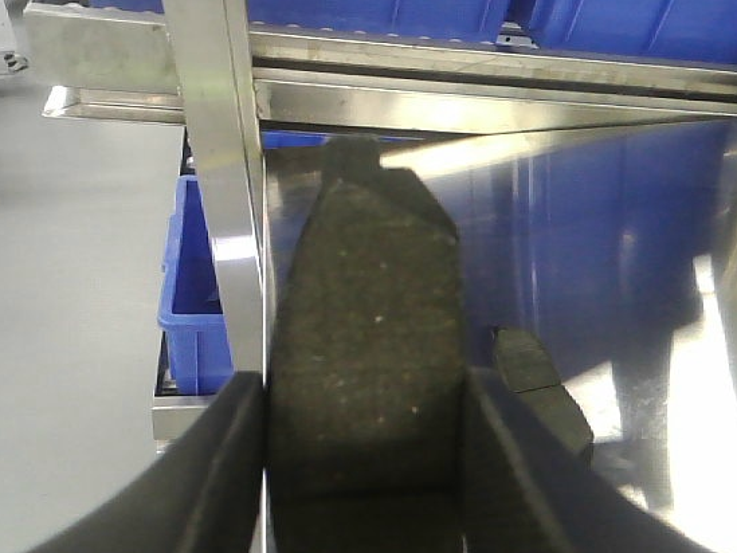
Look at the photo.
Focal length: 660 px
**Camera distance of the spot at pixel 373,218?**
11.4 cm

**Is the spot at pixel 89,438 less than 290 cm away from where the picture was taken?**
yes

**Between the spot at pixel 325,486 and the spot at pixel 643,8, how far is it?**
72.8 cm

**The spot at pixel 14,116 and the spot at pixel 297,360: distance?**
242.9 cm

